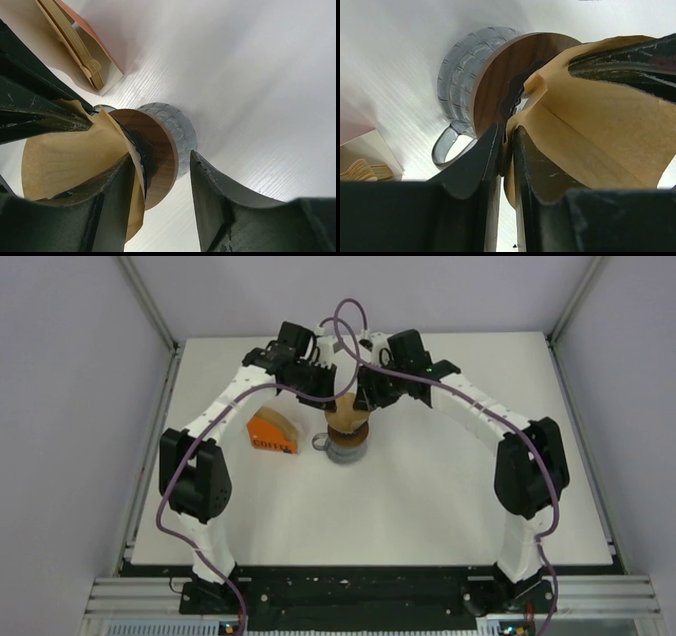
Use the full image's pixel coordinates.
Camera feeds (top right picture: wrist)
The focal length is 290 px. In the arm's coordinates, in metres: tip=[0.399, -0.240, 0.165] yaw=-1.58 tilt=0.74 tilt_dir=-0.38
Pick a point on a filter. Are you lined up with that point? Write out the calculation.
Filter: pixel (605, 117)
Where the gripper would land if it went straight down: (489, 116)
Gap right in the image ≈ 0.063 m
Gap up in the image ≈ 0.002 m
Image right, in the arm's axes = (cos(yaw), sin(yaw)) = (cos(-1.58), sin(-1.58)) = (-0.009, -1.000)
Image up, in the arm's axes = (-sin(yaw), cos(yaw)) = (1.000, -0.009)
Move = gap right × image right + gap up × image up = 0.063 × (-0.009, -1.000) + 0.002 × (1.000, -0.009) = (0.001, -0.063) m
Target = tip + move = (0.399, -0.240) + (0.001, -0.063) = (0.400, -0.303) m
Distance to move = √(0.001² + (-0.063)²) = 0.063 m
Lined up (within 0.02 m)? 0.063 ≥ 0.02, so no
